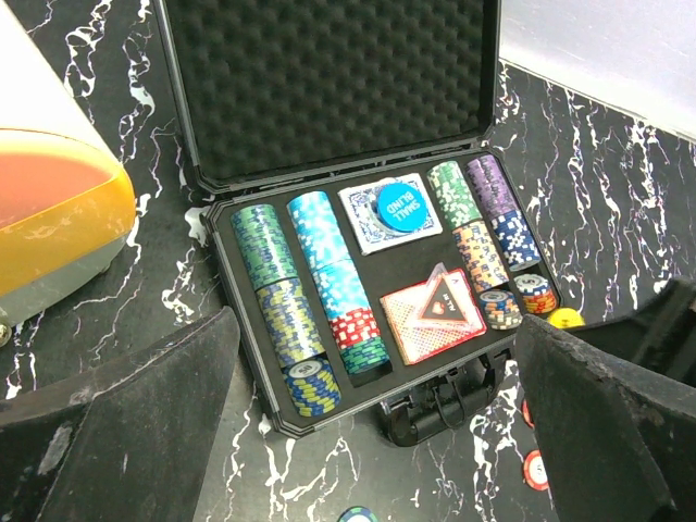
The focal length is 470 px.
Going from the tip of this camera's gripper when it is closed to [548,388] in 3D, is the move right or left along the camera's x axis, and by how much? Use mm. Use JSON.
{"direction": "right", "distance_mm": 43}

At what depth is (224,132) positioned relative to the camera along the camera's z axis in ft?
1.357

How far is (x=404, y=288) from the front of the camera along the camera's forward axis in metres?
0.439

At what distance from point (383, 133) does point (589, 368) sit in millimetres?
418

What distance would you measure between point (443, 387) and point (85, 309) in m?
0.323

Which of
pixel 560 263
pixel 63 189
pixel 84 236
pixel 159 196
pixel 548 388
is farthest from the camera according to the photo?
pixel 560 263

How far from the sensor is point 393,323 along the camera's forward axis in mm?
419

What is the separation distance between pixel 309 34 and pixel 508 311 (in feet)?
1.041

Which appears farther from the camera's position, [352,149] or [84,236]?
[352,149]

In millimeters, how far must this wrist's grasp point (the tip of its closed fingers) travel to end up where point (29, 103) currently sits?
191

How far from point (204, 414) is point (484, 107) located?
48.8 centimetres

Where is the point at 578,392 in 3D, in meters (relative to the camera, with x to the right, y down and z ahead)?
(0.050, 0.029, 0.099)

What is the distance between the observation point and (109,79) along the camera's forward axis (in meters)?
0.467

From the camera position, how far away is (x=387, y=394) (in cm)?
40.4

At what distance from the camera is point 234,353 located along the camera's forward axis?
5.92 inches

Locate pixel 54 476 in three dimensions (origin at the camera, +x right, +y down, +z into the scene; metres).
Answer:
(-0.042, 0.031, 0.070)

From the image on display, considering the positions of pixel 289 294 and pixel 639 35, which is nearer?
pixel 289 294

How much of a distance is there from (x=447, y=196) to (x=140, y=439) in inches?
16.47

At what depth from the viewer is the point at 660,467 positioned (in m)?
0.069

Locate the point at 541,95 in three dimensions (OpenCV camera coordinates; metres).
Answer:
(0.278, -0.239, 0.658)

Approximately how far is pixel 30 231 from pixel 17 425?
0.775 ft

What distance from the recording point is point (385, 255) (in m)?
0.443

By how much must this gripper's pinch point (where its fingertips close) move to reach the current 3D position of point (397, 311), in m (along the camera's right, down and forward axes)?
(0.037, 0.026, 0.273)

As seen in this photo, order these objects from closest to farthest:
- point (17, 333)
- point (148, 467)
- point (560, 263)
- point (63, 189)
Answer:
point (148, 467) < point (63, 189) < point (17, 333) < point (560, 263)

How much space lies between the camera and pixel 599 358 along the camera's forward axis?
9.9cm

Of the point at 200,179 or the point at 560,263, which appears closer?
the point at 200,179

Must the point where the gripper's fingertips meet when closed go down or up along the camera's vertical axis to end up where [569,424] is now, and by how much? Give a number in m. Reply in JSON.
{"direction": "down", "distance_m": 0.018}
